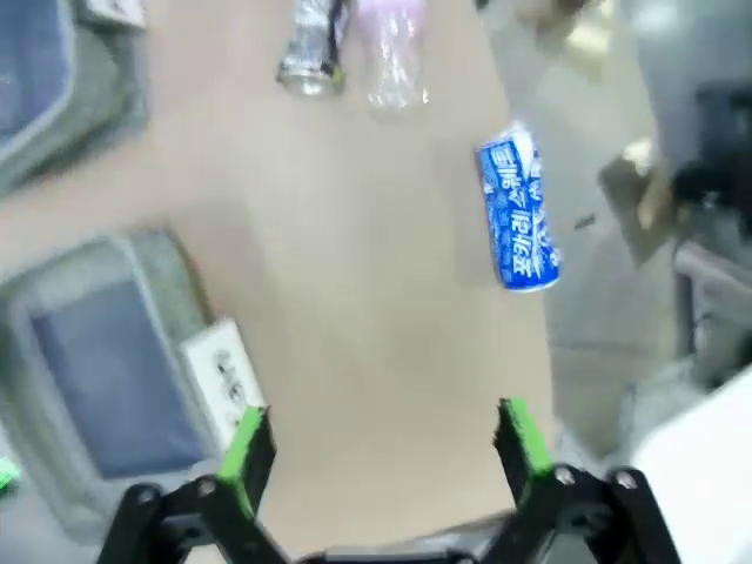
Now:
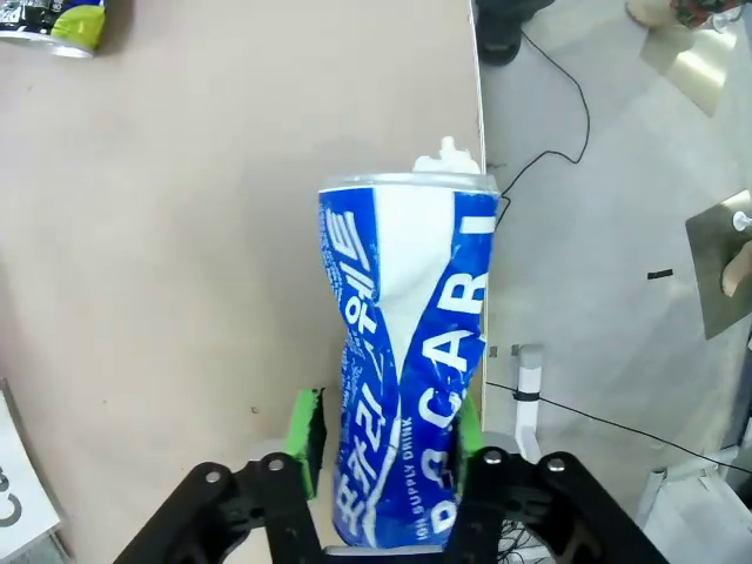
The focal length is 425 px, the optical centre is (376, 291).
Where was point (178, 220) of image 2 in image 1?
[390, 171]
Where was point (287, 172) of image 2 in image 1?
[441, 144]
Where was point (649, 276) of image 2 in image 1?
[575, 228]
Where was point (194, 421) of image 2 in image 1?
[403, 279]
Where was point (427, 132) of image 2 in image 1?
[492, 123]
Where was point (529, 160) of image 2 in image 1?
hidden
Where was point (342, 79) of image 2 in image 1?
[456, 104]
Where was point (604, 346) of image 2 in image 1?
[554, 288]
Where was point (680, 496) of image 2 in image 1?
[656, 402]
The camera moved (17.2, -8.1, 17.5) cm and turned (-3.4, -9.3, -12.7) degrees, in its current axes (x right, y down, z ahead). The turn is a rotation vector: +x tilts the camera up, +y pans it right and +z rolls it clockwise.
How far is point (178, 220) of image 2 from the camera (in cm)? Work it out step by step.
In image 1: (390, 171)
Lens distortion: too large to triangulate
Estimated depth ≈ 15.8 cm
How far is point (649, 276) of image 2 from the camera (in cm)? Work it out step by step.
In image 1: (575, 228)
Lens distortion: too large to triangulate
Estimated depth ≈ 100.1 cm
